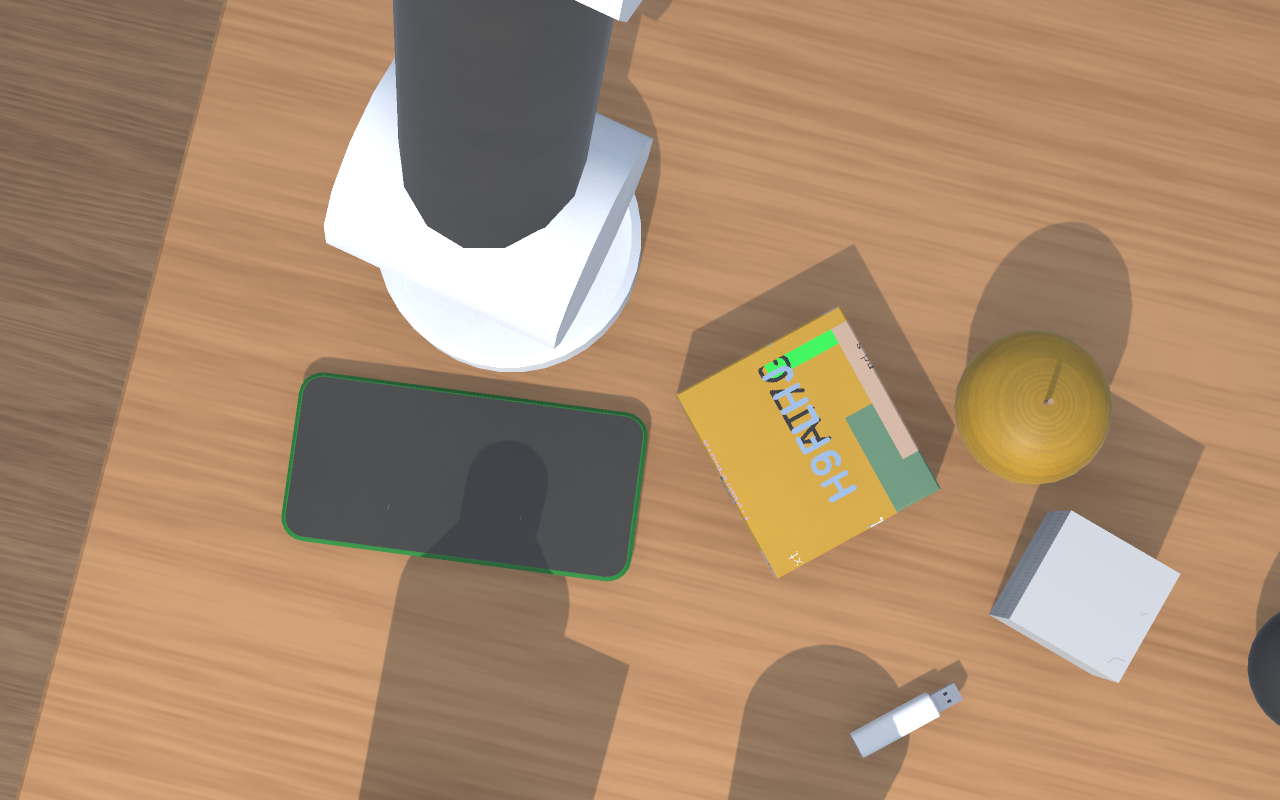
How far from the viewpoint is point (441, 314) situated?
0.916 m

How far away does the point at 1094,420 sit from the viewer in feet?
2.938

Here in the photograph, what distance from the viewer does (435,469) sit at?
36.96 inches

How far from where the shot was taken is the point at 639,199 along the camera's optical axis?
95.4 centimetres

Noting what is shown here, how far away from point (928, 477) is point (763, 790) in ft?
0.501

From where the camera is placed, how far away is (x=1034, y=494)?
0.947m

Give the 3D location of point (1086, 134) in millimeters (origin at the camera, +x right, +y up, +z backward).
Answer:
(196, 116, -957)

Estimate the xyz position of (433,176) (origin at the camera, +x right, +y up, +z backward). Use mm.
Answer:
(-68, 73, -715)

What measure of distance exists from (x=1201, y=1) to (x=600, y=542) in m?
0.355

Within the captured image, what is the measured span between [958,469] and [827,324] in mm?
89

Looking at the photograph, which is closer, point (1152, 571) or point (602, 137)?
point (602, 137)

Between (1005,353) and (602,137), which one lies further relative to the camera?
(1005,353)

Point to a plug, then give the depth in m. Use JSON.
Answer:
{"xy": [904, 719], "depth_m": 0.929}

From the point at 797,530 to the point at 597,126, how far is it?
0.222m

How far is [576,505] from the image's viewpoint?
0.938 m

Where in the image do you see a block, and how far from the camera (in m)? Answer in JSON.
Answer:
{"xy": [1084, 594], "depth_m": 0.893}

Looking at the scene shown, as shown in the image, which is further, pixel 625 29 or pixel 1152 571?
pixel 625 29

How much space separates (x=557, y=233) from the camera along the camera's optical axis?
0.759 meters

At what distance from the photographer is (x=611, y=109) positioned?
37.67 inches
